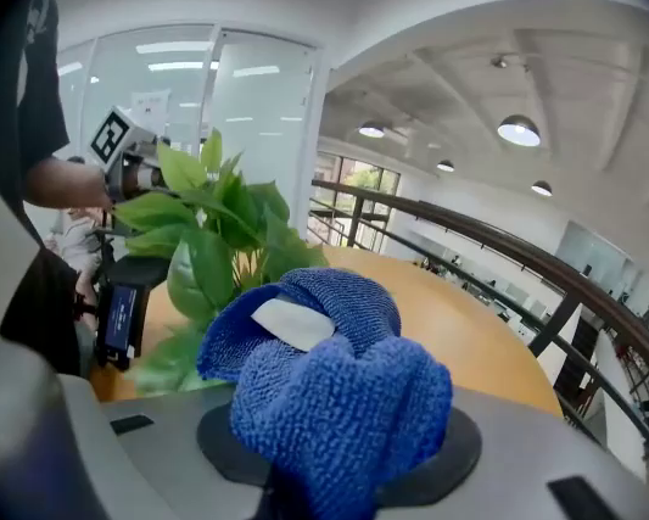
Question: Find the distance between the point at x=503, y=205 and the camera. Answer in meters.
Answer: Maybe 3.92 m.

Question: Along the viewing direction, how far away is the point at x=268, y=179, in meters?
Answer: That's 1.76 m.

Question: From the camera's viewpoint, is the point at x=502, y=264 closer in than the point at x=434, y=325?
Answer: No.

